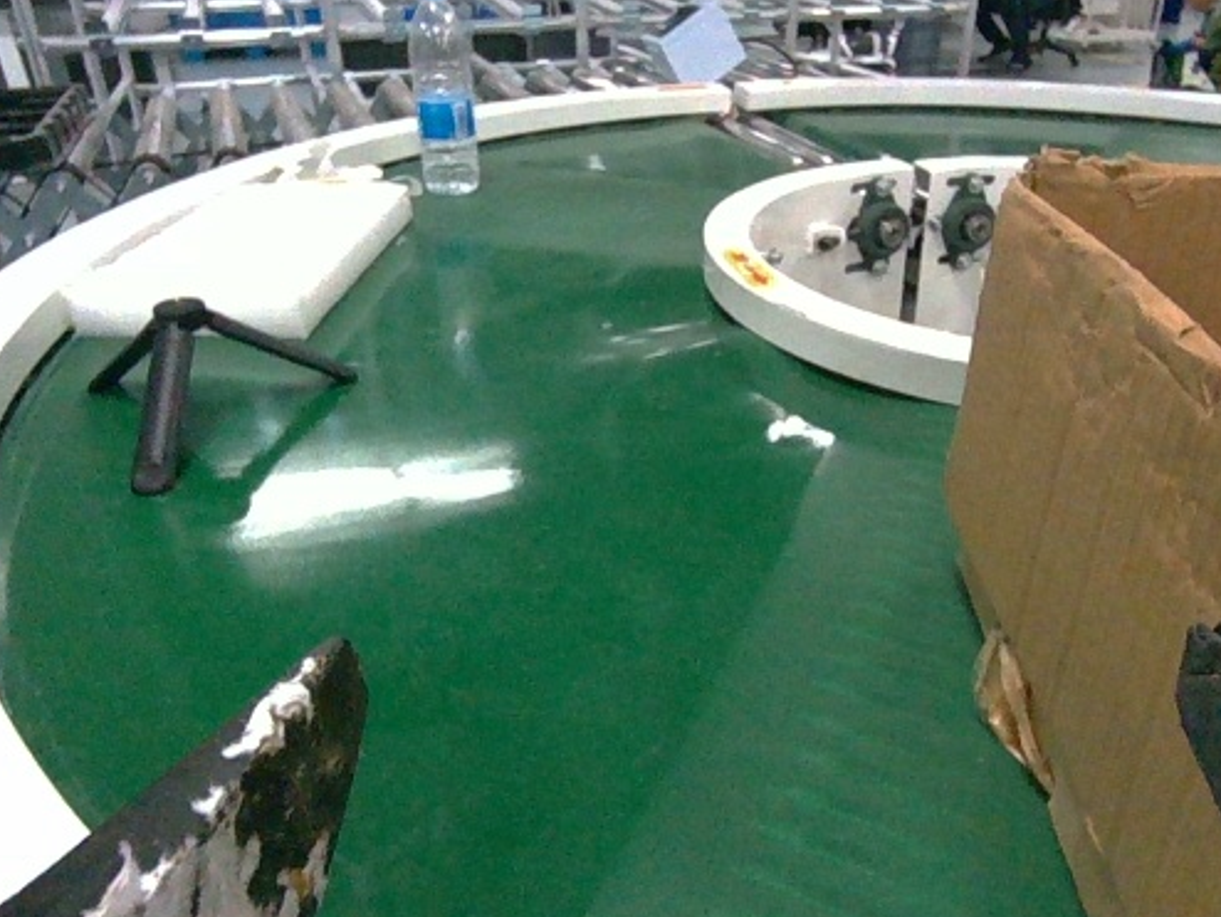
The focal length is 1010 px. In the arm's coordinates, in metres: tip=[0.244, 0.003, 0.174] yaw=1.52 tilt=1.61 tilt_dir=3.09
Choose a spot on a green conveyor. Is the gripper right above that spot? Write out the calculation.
Green conveyor: at (626, 569)
Where the gripper would land: below the picture
Error right in the picture ≈ -0.042 m
Error up in the picture ≈ 0.332 m
Picture right, in the arm's axes = (cos(yaw), sin(yaw)) = (cos(1.52), sin(1.52)) = (0.051, 0.999)
Picture up, in the arm's axes = (-sin(yaw), cos(yaw)) = (-0.999, 0.051)
Move = error right × picture right + error up × picture up = -0.042 × (0.051, 0.999) + 0.332 × (-0.999, 0.051) = (-0.334, -0.025) m
Target = tip + move = (0.244, 0.003) + (-0.334, -0.025) = (-0.090, -0.022) m
Length of the move = √((-0.334)² + (-0.025)²) = 0.335 m
Lined up (within 0.02 m)? 0.335 ≥ 0.02, so no
